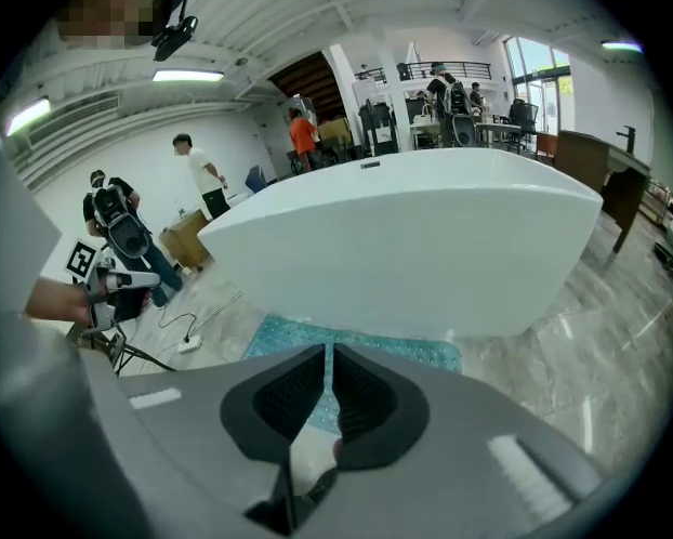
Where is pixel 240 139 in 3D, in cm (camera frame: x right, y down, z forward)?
(-248.1, -343.5, 321.1)

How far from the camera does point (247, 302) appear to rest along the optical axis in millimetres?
1038

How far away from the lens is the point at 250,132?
3416 millimetres

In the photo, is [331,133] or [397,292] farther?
[331,133]

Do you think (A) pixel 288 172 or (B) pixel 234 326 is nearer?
(B) pixel 234 326

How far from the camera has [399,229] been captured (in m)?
0.338

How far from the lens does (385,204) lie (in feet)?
1.017

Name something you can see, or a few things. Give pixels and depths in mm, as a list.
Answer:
- mat (356, 339): 669 mm
- tub (421, 244): 344 mm

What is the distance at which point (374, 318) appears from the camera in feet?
1.938

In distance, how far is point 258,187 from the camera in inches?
82.48

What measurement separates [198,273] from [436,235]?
2.464 metres

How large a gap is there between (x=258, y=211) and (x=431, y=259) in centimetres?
52.8

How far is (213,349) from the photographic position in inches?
31.33

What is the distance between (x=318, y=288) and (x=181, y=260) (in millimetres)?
2675

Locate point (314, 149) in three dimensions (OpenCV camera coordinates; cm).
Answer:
(-34.5, -194.5, 229.6)

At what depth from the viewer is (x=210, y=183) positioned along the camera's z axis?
5.514 ft

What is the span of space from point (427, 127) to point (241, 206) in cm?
301.1

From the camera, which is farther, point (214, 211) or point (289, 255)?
point (214, 211)
